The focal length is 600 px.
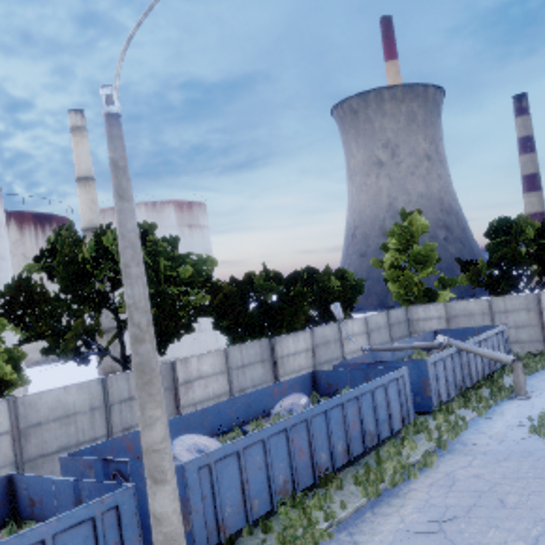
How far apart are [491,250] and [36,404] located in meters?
30.0

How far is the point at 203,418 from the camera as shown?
1958 centimetres

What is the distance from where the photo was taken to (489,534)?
12232 millimetres

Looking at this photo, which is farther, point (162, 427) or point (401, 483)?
point (401, 483)

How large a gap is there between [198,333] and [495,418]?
154ft

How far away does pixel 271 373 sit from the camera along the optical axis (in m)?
27.1

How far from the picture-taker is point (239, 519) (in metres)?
14.1

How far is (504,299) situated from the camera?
116 feet

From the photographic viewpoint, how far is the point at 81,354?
27835 mm

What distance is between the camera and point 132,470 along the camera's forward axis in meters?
13.9

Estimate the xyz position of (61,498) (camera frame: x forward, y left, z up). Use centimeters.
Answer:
(1319, 450, -492)

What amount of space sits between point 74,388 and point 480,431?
13505mm

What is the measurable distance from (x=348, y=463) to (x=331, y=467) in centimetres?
123

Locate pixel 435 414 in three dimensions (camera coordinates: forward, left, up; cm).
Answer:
(2262, -633, -553)

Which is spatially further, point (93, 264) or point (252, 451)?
point (93, 264)

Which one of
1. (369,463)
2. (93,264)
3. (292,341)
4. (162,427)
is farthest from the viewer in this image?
(292,341)

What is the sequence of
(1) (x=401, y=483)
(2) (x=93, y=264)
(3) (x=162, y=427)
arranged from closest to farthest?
(3) (x=162, y=427) → (1) (x=401, y=483) → (2) (x=93, y=264)

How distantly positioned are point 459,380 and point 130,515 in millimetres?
18206

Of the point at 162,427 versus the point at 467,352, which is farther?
the point at 467,352

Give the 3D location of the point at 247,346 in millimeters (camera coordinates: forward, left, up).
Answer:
(25966, 1000, -3273)

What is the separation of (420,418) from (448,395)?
7.13ft

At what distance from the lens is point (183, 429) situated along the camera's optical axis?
61.7 feet

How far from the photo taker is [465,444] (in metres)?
19.0
